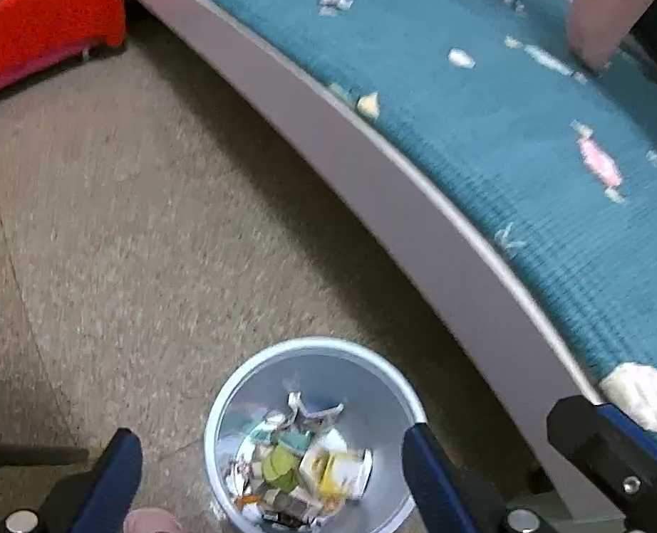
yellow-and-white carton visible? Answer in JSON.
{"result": true}
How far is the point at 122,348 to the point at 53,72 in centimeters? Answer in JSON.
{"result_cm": 104.1}
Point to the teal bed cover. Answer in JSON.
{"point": [588, 215]}
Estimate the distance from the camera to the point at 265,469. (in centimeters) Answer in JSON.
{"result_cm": 58.7}
